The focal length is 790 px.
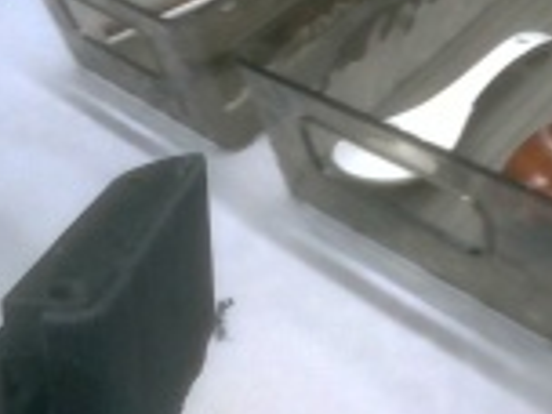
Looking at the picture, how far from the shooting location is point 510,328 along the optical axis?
27.3 centimetres

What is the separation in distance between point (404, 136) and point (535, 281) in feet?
0.20

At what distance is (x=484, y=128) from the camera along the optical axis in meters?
0.34

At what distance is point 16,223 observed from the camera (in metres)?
0.39

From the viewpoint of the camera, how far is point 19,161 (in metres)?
0.42

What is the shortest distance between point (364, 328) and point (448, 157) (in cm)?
8.7

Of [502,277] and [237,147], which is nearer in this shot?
[502,277]

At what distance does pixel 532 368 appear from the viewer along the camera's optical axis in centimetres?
26.2

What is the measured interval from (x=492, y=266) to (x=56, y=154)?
9.67 inches

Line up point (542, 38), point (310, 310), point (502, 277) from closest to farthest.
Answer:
point (502, 277)
point (310, 310)
point (542, 38)

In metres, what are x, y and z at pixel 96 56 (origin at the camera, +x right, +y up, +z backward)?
(-0.094, 0.081, -0.431)

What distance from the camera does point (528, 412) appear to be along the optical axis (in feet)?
0.83

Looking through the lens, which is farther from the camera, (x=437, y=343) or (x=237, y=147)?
(x=237, y=147)

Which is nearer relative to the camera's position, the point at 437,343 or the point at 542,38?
the point at 437,343

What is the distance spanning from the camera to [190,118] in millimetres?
388

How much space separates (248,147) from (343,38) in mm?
75

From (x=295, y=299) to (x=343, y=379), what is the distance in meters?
0.04

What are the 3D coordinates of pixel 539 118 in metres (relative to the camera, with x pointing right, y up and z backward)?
(0.116, 0.039, -0.336)

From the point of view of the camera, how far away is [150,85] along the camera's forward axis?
0.40 m

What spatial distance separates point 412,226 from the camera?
282 mm

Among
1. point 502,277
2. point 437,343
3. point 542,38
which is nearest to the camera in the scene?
point 502,277

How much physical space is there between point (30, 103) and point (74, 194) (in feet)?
0.30

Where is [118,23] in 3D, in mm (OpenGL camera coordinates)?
(-72, 85, -373)
